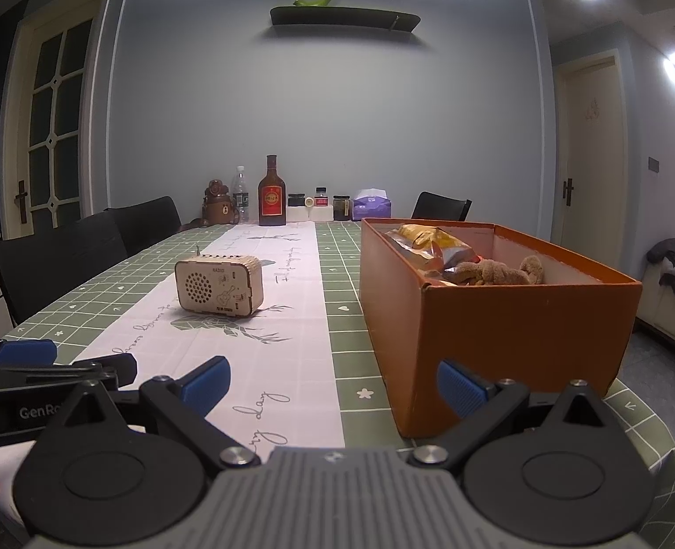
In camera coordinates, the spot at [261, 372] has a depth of 11.5 in.
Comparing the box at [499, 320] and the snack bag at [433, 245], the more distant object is the snack bag.
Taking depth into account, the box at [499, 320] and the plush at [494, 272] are 6.6 in apart.
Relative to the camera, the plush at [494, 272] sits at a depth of 13.0 in.
